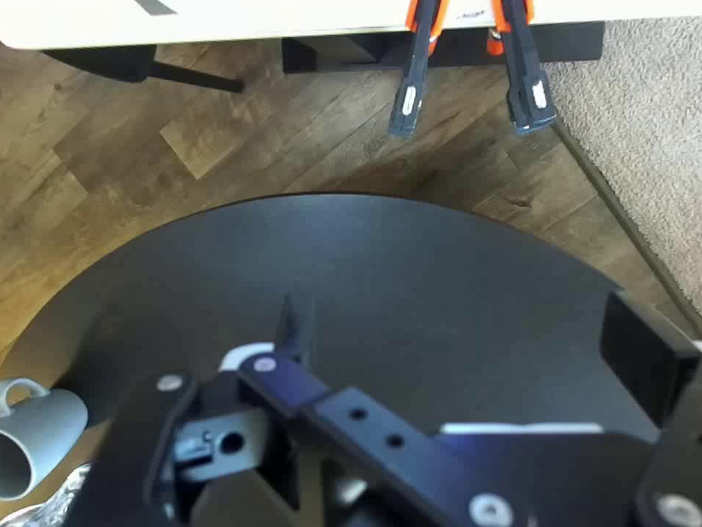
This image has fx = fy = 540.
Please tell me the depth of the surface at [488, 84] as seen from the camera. 1.21 m.
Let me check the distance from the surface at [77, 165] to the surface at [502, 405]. 1.31 m.
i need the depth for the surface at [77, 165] 1.44 m.
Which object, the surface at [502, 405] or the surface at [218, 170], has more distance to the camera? The surface at [218, 170].
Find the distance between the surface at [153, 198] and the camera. 1.43 m.
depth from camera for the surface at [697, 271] 1.23 m.
